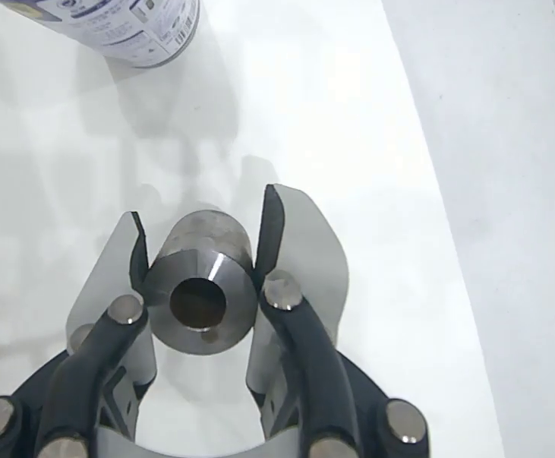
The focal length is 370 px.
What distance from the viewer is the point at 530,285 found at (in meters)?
0.753

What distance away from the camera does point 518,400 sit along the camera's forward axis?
81.9 centimetres

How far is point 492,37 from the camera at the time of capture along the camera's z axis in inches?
24.51

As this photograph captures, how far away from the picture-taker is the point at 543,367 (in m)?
0.799

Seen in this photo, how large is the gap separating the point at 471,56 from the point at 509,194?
252mm

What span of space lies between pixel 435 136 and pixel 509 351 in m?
0.446

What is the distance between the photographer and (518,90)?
65.0 centimetres

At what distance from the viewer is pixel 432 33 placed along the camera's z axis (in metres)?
0.615

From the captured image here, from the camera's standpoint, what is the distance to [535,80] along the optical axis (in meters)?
0.647

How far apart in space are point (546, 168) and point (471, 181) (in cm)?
13.1

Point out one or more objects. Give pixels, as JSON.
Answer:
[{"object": "steel cylinder", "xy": [200, 302]}, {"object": "table", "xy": [273, 117]}]

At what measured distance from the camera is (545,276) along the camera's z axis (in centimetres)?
74.8

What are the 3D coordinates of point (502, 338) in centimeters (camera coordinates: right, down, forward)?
(42.6, 20.9, 78.1)

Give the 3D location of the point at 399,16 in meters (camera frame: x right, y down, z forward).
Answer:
(0.204, -0.350, 0.605)
